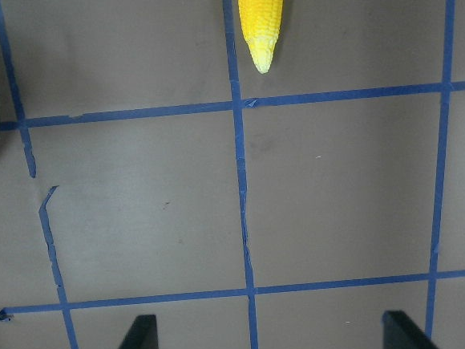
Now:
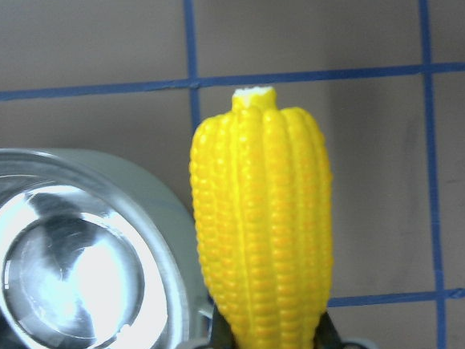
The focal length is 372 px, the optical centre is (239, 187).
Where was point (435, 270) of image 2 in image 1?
[232, 81]
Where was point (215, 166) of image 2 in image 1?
out of view
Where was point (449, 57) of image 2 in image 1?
out of view
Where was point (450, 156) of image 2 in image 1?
out of view
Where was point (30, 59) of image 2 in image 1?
out of view
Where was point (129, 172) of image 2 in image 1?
out of view
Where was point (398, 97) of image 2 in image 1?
out of view
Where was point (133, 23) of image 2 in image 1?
out of view
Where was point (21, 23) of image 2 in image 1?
out of view
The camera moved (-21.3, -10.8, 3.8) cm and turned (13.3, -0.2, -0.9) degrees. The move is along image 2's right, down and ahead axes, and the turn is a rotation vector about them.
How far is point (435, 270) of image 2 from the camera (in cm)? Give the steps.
Same point in image 1: (232, 81)
Lens distortion: small
With the camera's turn undone = (232, 81) rotated by (-13.3, 0.2, 0.9) degrees = (234, 170)
Shift in x = 234 − 435 = -201 px
Pixels from centre = 234 − 239 = -5 px
Depth = (focal length × move right − pixels from centre × move ahead) ÷ shift = (372 × (-21.3) − (-5) × 3.8) ÷ (-201) = (-7923.6 − (-19)) ÷ (-201) = -7904.6 ÷ (-201) = 39.3 cm
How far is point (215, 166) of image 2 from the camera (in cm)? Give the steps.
Same point in image 1: out of view, so can't triangulate
Depth ≈ 12.8 cm
